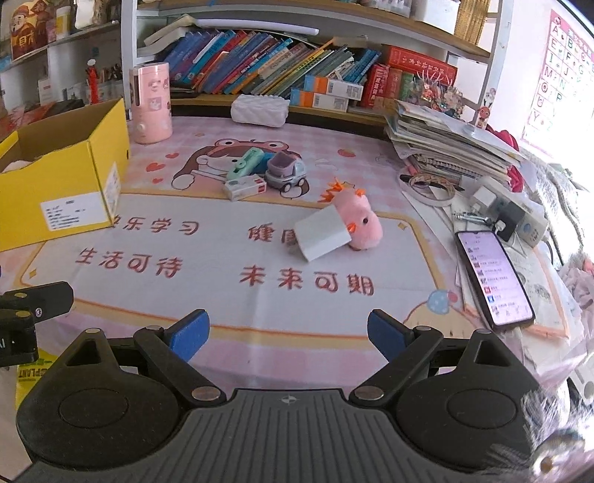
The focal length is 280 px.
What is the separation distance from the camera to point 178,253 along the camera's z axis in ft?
0.91

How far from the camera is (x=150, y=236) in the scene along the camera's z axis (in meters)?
0.29

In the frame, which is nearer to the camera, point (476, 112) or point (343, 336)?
point (343, 336)

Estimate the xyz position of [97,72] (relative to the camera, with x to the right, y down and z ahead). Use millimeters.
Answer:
(-697, -639, 684)

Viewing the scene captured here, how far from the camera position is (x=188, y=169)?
1.348ft

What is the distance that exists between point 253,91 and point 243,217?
51.4cm

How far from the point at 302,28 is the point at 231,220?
1.802 ft

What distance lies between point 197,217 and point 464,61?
0.97m

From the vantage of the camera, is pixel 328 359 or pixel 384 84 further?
pixel 384 84

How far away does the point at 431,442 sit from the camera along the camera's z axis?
0.04m

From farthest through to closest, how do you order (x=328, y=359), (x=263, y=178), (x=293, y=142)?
(x=293, y=142)
(x=263, y=178)
(x=328, y=359)

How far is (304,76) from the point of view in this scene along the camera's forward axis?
2.019 feet

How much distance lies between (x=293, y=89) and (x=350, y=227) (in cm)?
48.4

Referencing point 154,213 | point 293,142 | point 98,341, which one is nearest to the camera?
point 98,341

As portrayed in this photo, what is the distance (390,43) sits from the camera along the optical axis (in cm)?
63.2

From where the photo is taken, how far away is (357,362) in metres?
0.21

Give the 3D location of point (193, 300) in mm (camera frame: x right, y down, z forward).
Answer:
(-86, 48, 239)

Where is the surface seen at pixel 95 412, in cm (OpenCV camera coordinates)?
(-4.2, 3.6, 4.1)

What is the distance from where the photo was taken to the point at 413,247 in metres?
0.33

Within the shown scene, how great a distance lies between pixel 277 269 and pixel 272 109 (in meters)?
0.41

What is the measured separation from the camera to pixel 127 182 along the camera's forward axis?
1.211 feet

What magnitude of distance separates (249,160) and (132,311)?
26.1 cm

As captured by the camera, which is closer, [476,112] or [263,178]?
[263,178]
